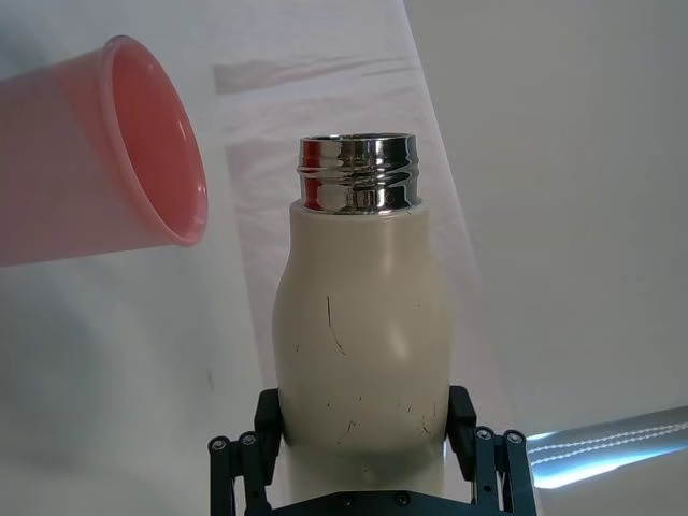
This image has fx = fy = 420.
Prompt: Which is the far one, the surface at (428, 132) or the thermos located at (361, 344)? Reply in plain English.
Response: Out of the surface at (428, 132) and the thermos located at (361, 344), the one further from the camera is the surface at (428, 132).

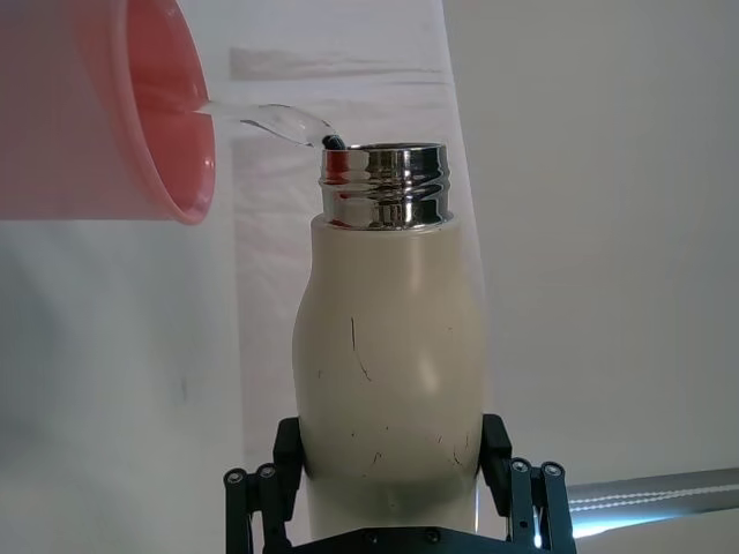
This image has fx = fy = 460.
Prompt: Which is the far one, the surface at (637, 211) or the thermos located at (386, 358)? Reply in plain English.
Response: Out of the surface at (637, 211) and the thermos located at (386, 358), the one further from the camera is the surface at (637, 211).

